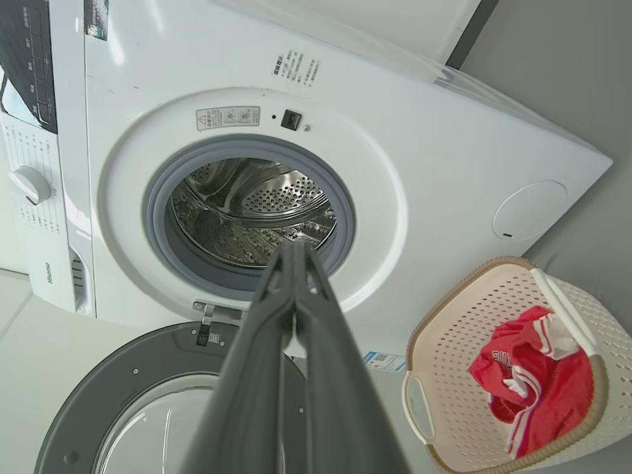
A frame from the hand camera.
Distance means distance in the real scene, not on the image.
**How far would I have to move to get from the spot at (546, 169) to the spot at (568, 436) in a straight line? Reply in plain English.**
The direct distance between the spot at (546, 169) and the spot at (568, 436) works out to 34 centimetres.

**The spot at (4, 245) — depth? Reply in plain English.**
The z-distance from the camera to the spot at (4, 245) is 121 centimetres.

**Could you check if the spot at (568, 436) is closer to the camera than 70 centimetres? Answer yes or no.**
yes

